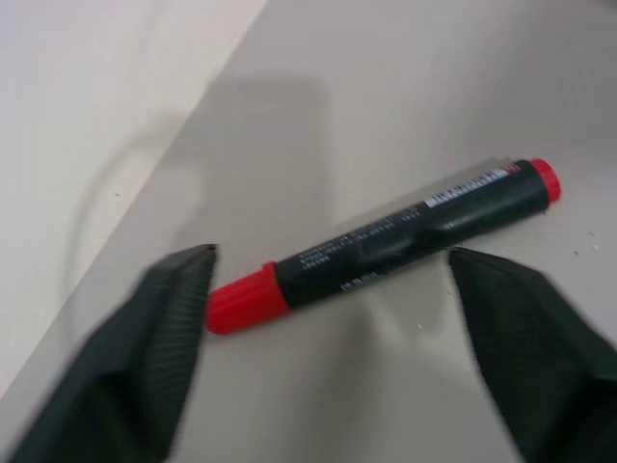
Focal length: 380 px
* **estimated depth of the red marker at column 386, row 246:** 4.6 in
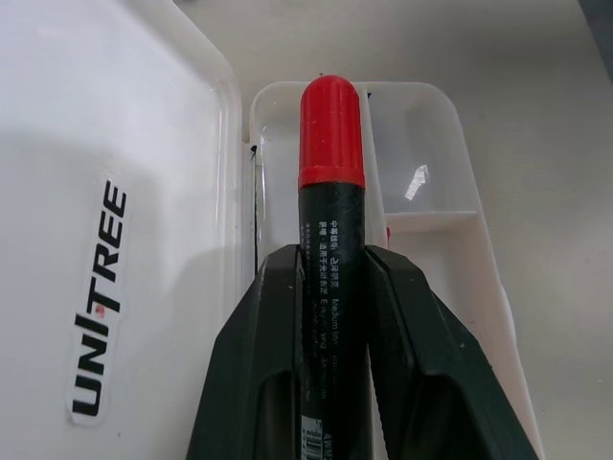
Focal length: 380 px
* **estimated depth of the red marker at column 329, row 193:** 3.6 in
